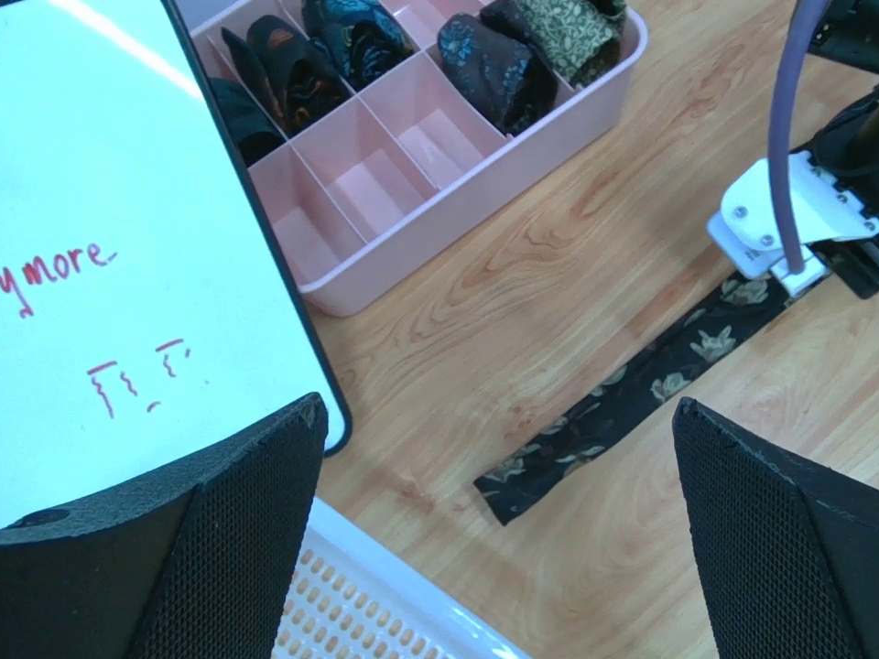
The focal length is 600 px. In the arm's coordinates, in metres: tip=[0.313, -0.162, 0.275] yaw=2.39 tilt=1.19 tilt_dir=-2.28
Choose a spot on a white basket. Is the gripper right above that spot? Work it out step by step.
White basket: pixel (368, 611)
Going straight down, the gripper lands at: (543, 483)
Error right in the image ≈ -0.115 m
Error up in the image ≈ -0.082 m
Image right, in the arm's axes = (cos(yaw), sin(yaw)) = (cos(2.39), sin(2.39)) = (-0.731, 0.683)
Image up, in the arm's axes = (-sin(yaw), cos(yaw)) = (-0.683, -0.731)
Move = error right * image right + error up * image up = -0.115 * (-0.731, 0.683) + (-0.082) * (-0.683, -0.731) = (0.140, -0.019) m
Goal = tip + move = (0.313, -0.162) + (0.140, -0.019) = (0.453, -0.181) m
Distance to move = sqrt(0.140^2 + (-0.019)^2) = 0.141 m
Lined up (within 0.02 m)? 0.141 >= 0.02, so no
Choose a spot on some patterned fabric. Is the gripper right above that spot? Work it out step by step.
Patterned fabric: pixel (746, 303)
Going straight down, the gripper lands at: (543, 483)
Error right in the image ≈ 0.144 m
Error up in the image ≈ 0.124 m
Image right, in the arm's axes = (cos(yaw), sin(yaw)) = (cos(2.39), sin(2.39)) = (-0.731, 0.683)
Image up, in the arm's axes = (-sin(yaw), cos(yaw)) = (-0.683, -0.731)
Move = error right * image right + error up * image up = 0.144 * (-0.731, 0.683) + 0.124 * (-0.683, -0.731) = (-0.190, 0.008) m
Goal = tip + move = (0.313, -0.162) + (-0.190, 0.008) = (0.123, -0.154) m
Distance to move = sqrt((-0.190)^2 + 0.008^2) = 0.190 m
Lined up (within 0.02 m)? 0.190 >= 0.02, so no
